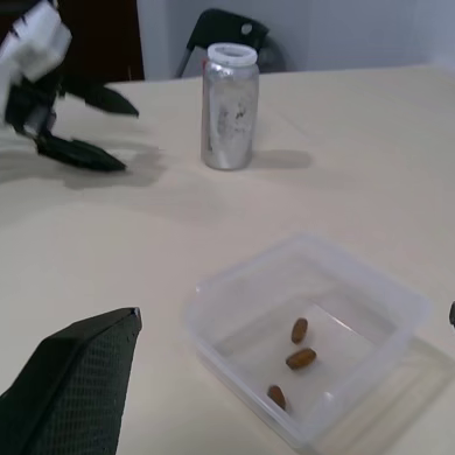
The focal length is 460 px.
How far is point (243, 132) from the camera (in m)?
0.459
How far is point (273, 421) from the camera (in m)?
0.243
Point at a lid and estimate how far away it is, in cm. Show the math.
Pixel: (222, 53)
Opposite edges: (208, 51), (257, 58)
Apparent size = √((257 − 208)² + (58 − 51)²) = 49 px
Physical size ≈ 4.6 cm
Distance from the camera = focal length × physical size / apparent size = 460 × 4.6 / 49 = 43.2 cm
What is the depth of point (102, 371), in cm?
7.9
